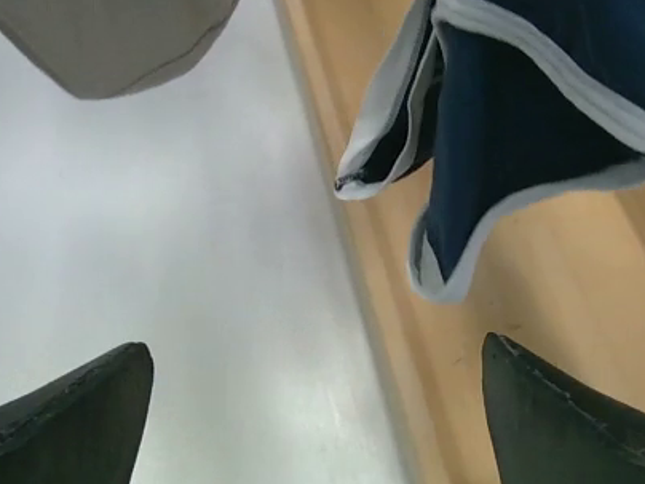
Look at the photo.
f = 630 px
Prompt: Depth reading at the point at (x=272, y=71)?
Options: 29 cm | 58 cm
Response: 58 cm

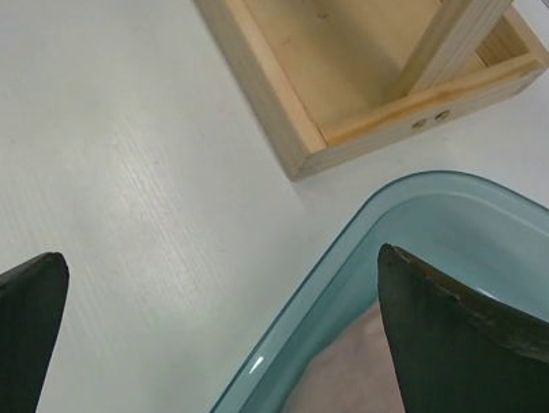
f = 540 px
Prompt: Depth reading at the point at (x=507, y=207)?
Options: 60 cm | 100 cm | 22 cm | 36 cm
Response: 36 cm

